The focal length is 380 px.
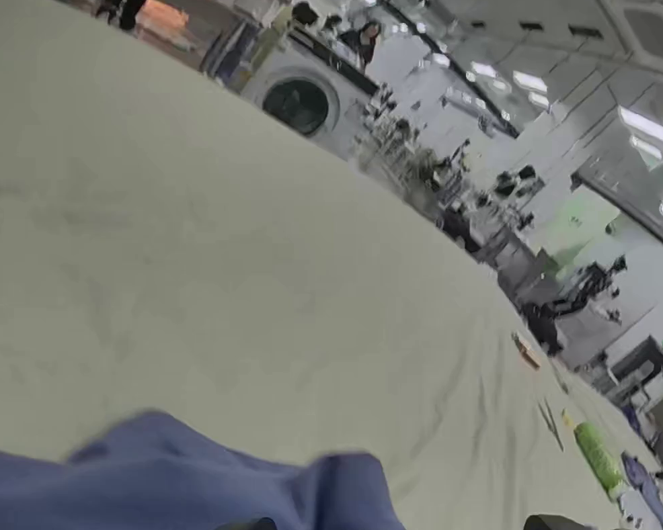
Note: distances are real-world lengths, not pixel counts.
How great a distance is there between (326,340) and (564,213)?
6.17 m

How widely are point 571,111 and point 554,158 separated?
102.3 centimetres

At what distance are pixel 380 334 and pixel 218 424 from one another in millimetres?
255

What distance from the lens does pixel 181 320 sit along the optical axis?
26.4 centimetres

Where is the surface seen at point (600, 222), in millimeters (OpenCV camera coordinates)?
(3762, -811, 4549)

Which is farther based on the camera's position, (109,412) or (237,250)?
(237,250)

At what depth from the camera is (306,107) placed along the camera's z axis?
206.2cm

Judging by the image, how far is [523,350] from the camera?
0.82 m

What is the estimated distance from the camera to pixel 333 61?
186.2cm

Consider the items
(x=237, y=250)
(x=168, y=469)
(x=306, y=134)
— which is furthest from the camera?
(x=306, y=134)

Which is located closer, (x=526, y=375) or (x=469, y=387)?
(x=469, y=387)

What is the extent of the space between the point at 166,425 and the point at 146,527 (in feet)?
0.20

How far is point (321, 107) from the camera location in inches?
80.69

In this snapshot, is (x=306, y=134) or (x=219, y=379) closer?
(x=219, y=379)

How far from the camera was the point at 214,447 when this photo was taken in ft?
0.63

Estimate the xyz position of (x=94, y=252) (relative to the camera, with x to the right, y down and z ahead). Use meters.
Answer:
(-0.176, -0.018, 0.255)

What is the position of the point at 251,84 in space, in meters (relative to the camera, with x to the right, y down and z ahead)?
(-0.442, -0.960, 1.899)

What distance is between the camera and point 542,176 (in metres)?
6.73

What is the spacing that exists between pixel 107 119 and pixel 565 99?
826.0cm

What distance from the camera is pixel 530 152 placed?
21.535 ft

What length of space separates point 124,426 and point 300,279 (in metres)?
0.27

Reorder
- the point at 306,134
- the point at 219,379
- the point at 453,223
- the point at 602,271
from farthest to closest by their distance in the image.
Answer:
the point at 453,223 → the point at 602,271 → the point at 306,134 → the point at 219,379

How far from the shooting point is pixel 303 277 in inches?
16.55
